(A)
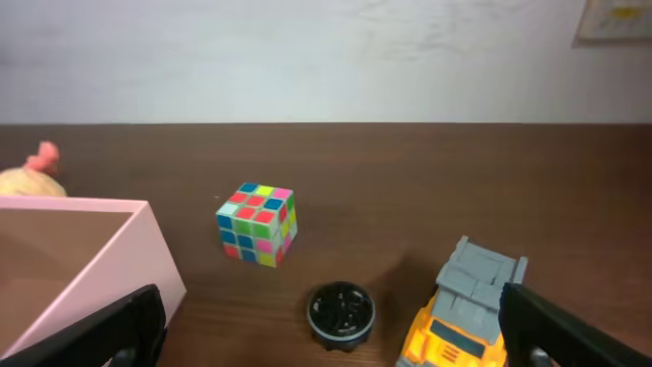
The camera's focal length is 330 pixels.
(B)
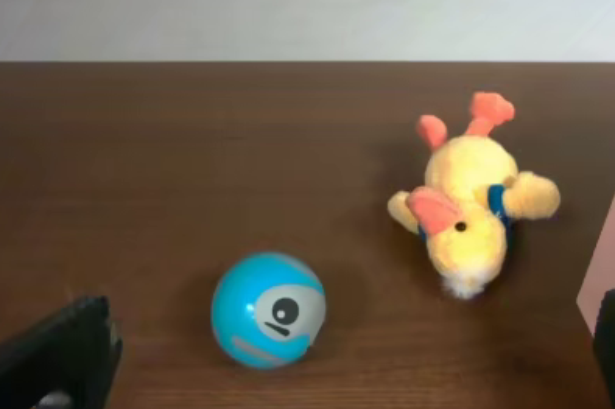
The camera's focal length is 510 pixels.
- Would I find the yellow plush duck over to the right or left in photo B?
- Right.
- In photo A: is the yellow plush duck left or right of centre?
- Left.
